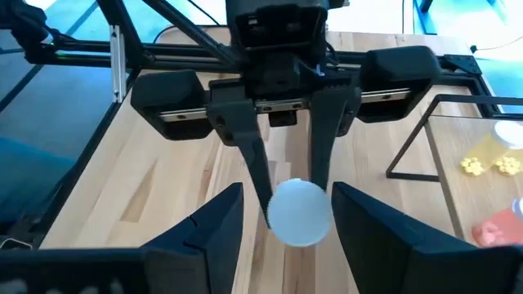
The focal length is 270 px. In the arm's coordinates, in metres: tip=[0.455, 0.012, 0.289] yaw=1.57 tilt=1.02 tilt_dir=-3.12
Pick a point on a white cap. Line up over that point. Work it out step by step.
White cap: at (297, 214)
Where the gripper would land: (289, 218)
Offset right in the image ≈ 0.004 m
Offset up in the image ≈ 0.001 m
Image right, in the arm's axes = (cos(yaw), sin(yaw)) = (cos(1.57), sin(1.57)) = (0.001, 1.000)
Image up, in the arm's axes = (-sin(yaw), cos(yaw)) = (-1.000, 0.001)
Move = offset right · image right + offset up · image up = 0.004 · (0.001, 1.000) + 0.001 · (-1.000, 0.001) = (-0.001, 0.004) m
Target = tip + move = (0.455, 0.012) + (-0.001, 0.004) = (0.454, 0.016) m
Length of the move = √((-0.001)² + 0.004²) = 0.004 m
Lined up before the move (within 0.02 m)? 0.004 < 0.02, so yes
